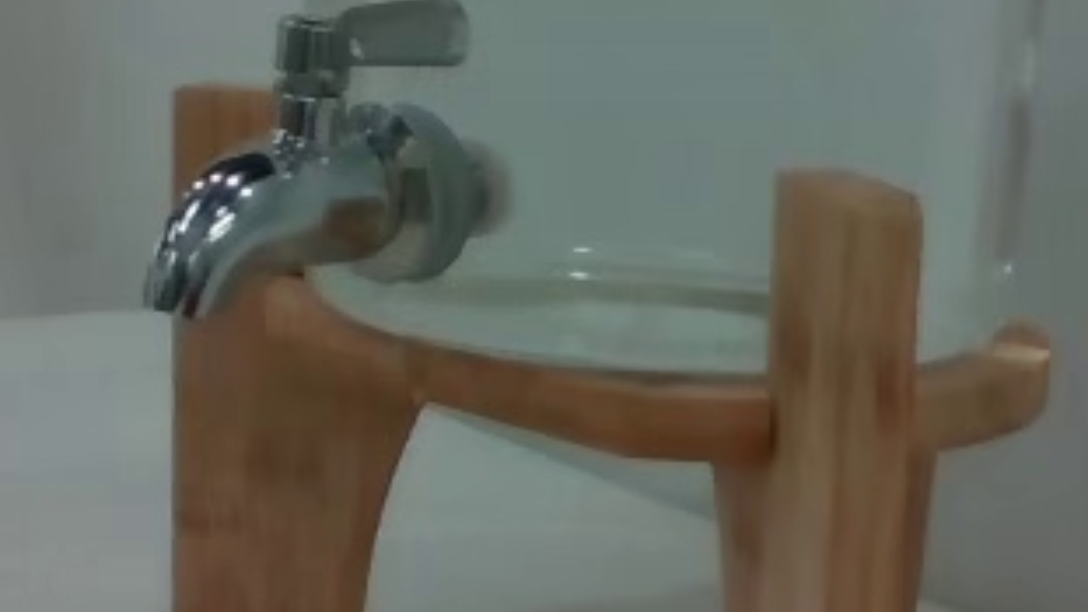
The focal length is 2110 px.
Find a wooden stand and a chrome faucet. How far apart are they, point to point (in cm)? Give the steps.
Wooden stand: at (823, 526), depth: about 36.5 cm
Chrome faucet: at (299, 176), depth: about 38.0 cm
Difference in the image plane: about 11.1 cm
Depth difference = 38.0 - 36.5 = 1.5 cm
Straight-line distance = sqrt(difference in the image plane^2 + depth difference^2) = sqrt(11.1^2 + 1.5^2) = 11.2 cm
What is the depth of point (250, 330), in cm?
46.8
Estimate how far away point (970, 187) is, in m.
0.403
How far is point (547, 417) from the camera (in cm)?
39.2
